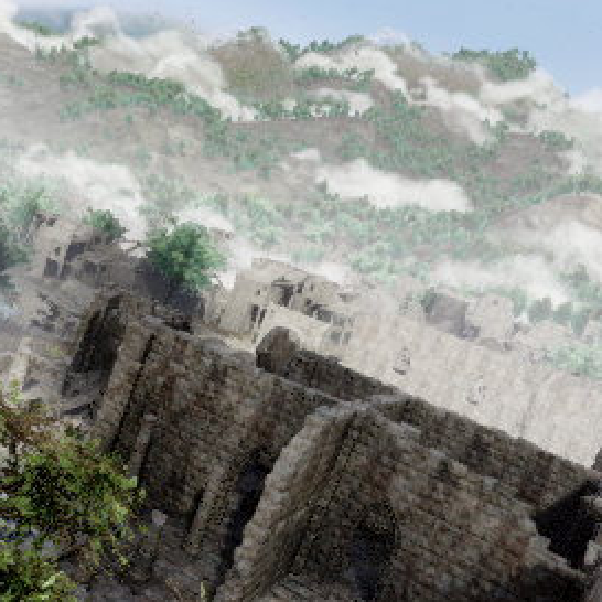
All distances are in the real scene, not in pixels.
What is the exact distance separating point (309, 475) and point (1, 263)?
36.8 metres

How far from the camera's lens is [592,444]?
6824 cm

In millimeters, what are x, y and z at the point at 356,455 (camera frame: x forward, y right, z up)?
(27206, 2025, -5918)

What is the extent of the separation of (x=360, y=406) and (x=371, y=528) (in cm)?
1096

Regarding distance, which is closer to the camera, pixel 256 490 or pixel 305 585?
pixel 305 585

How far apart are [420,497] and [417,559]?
7.33 ft

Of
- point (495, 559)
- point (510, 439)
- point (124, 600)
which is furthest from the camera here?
point (510, 439)

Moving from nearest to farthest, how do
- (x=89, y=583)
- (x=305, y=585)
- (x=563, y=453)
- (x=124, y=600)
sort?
(x=89, y=583) → (x=124, y=600) → (x=305, y=585) → (x=563, y=453)

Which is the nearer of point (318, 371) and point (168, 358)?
point (168, 358)

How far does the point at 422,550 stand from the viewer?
1029 inches

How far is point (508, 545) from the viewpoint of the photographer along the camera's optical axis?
82.1 ft

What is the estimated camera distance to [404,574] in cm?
2634

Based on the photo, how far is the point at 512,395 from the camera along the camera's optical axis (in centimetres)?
7179

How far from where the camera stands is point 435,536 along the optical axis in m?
26.0

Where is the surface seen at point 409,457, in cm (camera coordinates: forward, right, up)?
(2649, 390, -580)

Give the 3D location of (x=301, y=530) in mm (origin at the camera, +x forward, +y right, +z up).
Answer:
(26593, -65, -8636)

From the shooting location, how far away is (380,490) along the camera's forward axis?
26758 millimetres

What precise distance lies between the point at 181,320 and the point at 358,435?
35.4ft

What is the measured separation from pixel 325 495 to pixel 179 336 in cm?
909

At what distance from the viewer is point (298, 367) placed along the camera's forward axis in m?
38.0

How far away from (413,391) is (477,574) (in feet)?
168

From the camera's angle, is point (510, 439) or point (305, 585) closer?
point (305, 585)

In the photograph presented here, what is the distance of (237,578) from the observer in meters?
22.7
